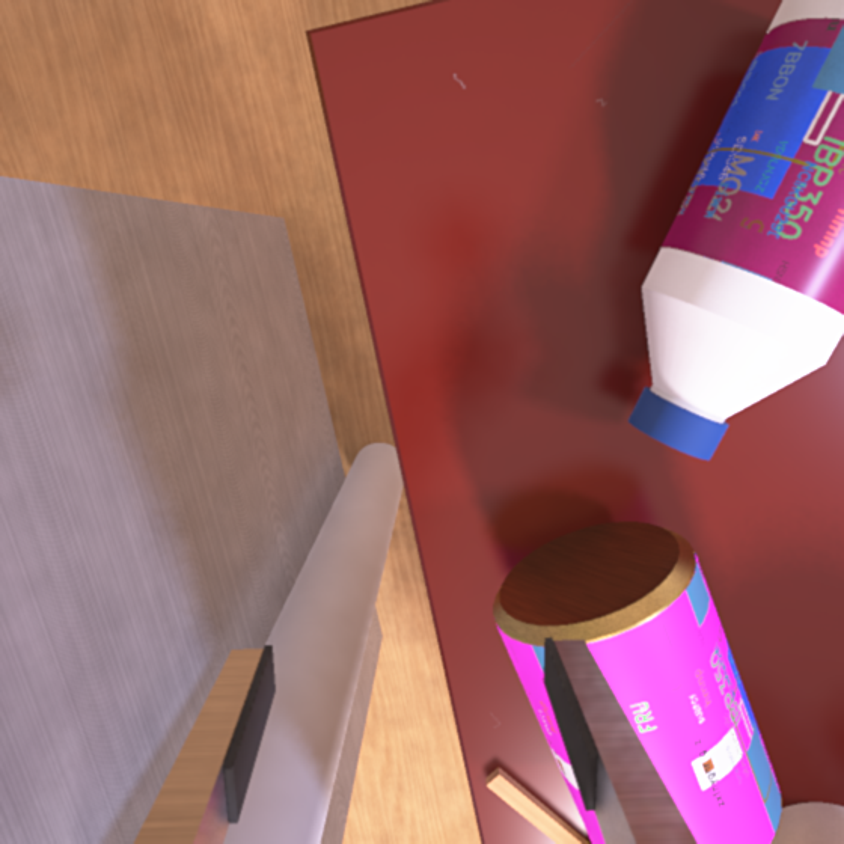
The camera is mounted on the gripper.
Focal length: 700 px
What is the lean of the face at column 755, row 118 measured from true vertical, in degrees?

27 deg

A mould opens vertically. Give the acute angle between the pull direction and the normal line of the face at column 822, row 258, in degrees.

5 deg

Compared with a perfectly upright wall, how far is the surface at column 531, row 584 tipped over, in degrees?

0 deg

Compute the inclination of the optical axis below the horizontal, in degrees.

75 deg

